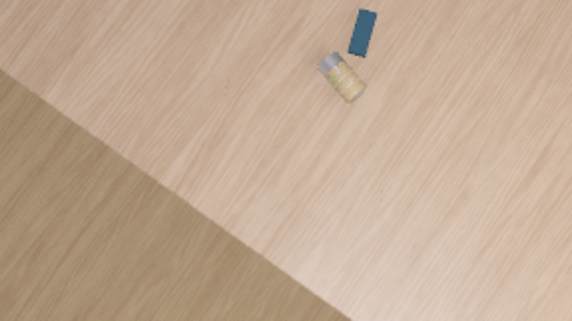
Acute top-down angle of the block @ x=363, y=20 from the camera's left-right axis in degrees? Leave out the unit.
74
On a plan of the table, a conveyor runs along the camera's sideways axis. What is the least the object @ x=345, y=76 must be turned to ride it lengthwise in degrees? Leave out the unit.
51
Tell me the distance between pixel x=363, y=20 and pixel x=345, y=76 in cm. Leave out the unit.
8.5
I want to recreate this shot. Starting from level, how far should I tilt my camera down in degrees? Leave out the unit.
81
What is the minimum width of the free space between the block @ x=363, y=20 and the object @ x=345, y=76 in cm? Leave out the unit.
1.3
